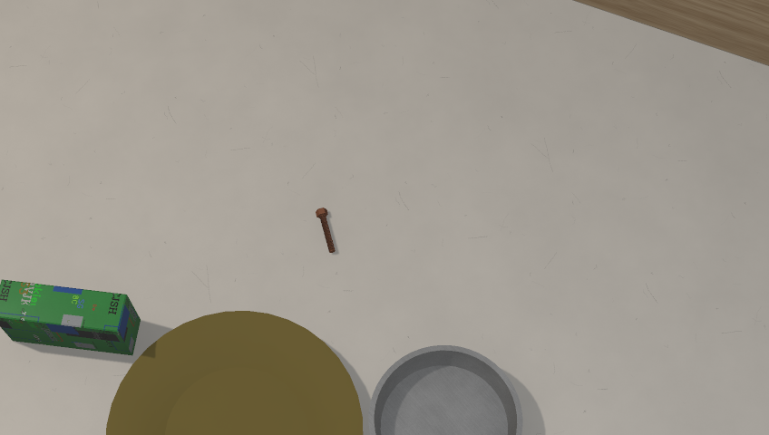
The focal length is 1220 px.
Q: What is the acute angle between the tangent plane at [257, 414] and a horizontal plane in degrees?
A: 0 degrees.
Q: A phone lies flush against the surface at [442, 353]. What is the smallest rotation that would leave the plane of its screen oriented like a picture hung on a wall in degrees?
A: 11 degrees.
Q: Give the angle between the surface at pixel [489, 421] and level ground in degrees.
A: 0 degrees.
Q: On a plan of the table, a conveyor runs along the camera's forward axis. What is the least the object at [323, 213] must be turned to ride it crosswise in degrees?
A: 75 degrees.
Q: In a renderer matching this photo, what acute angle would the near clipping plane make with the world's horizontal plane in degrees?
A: 24 degrees.
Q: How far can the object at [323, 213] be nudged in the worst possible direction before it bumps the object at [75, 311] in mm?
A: 148 millimeters.
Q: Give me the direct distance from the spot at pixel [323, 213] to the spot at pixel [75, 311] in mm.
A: 199 millimeters.
